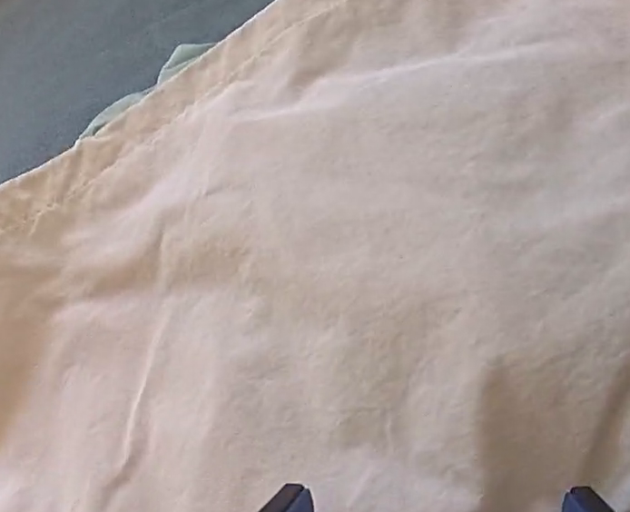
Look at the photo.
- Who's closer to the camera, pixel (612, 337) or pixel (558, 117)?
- Pixel (612, 337)
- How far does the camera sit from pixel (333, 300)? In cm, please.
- Approximately 17.0 centimeters
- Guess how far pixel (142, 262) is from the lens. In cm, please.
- Approximately 20.6 centimeters
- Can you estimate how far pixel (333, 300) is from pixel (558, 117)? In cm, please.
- Approximately 8.2 centimeters
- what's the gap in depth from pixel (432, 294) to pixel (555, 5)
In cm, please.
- Approximately 5.3 centimeters
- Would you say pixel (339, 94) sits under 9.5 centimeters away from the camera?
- Nope
